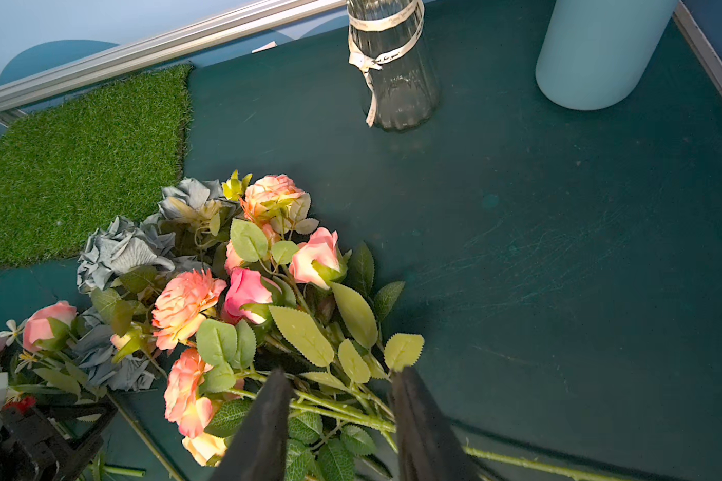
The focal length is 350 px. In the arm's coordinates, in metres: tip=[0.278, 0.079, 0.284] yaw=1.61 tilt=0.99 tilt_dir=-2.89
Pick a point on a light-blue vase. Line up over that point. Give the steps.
Light-blue vase: at (610, 14)
Spot straight below the gripper: (428, 401)
Gap right in the image ~ 0.194 m
Gap up in the image ~ 0.272 m
Image right, in the arm's axes = (cos(yaw), sin(yaw)) = (cos(1.61), sin(1.61)) = (-0.039, 0.999)
Image up, in the arm's axes = (-sin(yaw), cos(yaw)) = (-0.999, -0.039)
Move = gap right * image right + gap up * image up = 0.194 * (-0.039, 0.999) + 0.272 * (-0.999, -0.039) = (-0.279, 0.183) m
Target = tip + move = (0.278, 0.079) + (-0.279, 0.183) = (-0.001, 0.262) m
Distance to move = sqrt((-0.279)**2 + 0.183**2) = 0.334 m
Already lined up (within 0.02 m)? 0.334 >= 0.02, so no
